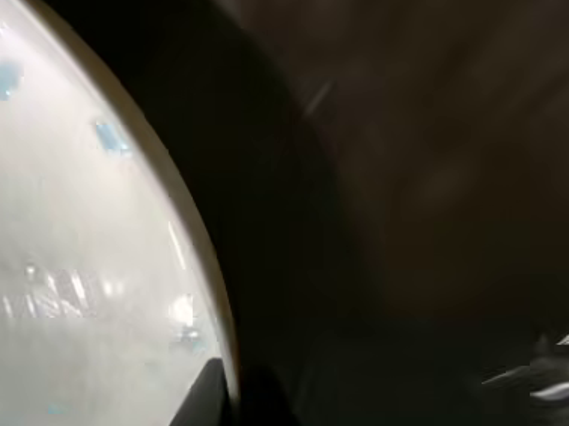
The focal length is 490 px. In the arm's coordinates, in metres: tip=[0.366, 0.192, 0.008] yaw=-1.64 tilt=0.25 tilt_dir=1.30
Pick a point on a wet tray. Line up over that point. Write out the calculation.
Wet tray: at (482, 158)
Going straight down, the gripper lands at: (254, 329)
Gap right in the picture ≈ 0.040 m
Gap up in the picture ≈ 0.043 m
Picture right, in the arm's axes = (cos(yaw), sin(yaw)) = (cos(-1.64), sin(-1.64)) = (-0.069, -0.998)
Picture up, in the arm's axes = (-sin(yaw), cos(yaw)) = (0.998, -0.069)
Move = gap right × picture right + gap up × picture up = 0.040 × (-0.069, -0.998) + 0.043 × (0.998, -0.069) = (0.040, -0.043) m
Target = tip + move = (0.366, 0.192) + (0.040, -0.043) = (0.406, 0.149) m
Length of the move = √(0.040² + (-0.043)²) = 0.059 m
Lined up already (within 0.02 m)? 0.059 ≥ 0.02, so no
